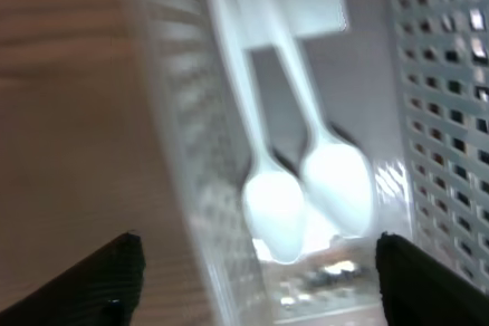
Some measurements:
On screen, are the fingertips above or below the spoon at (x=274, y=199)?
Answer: Below.
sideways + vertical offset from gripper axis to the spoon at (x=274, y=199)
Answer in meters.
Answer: Right 0.012 m / down 0.071 m.
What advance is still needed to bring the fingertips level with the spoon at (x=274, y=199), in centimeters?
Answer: 11.6 cm.
